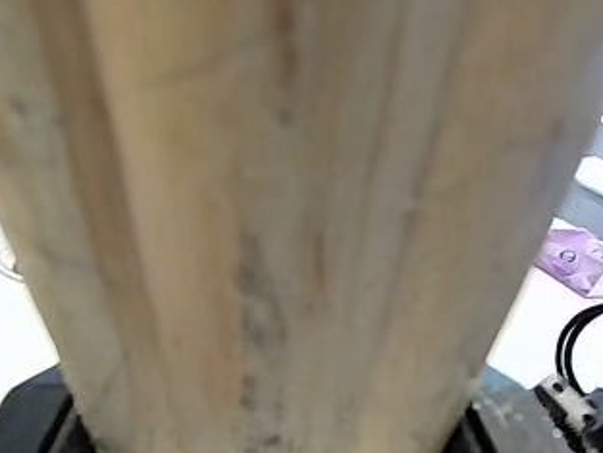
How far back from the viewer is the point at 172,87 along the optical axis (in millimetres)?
43

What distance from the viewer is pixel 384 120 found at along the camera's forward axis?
0.147 feet

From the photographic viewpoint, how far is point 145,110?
1.73 inches

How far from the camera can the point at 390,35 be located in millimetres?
42

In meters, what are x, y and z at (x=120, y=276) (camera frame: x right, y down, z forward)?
(-0.016, 0.005, 0.052)

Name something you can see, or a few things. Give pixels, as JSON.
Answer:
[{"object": "leg", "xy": [247, 220]}]

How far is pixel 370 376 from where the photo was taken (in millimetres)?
57

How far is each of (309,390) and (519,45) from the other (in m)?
0.035

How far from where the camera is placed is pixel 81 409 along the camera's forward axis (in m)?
0.061

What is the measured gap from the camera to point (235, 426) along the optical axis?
0.059 metres

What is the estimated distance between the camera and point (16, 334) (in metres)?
0.354

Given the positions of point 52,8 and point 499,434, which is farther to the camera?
point 499,434

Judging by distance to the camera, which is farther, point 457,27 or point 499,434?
point 499,434

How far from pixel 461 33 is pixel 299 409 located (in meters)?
0.037

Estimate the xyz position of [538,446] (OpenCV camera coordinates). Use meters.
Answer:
(0.026, 0.024, 0.061)

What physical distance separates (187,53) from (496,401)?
0.052m
